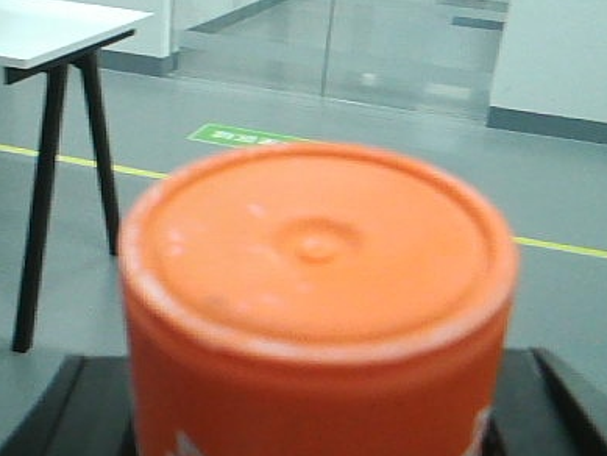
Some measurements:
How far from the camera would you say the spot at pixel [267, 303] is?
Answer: 7.5 centimeters
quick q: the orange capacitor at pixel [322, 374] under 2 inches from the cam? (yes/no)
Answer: no
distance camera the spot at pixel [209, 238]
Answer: 8.3 centimeters
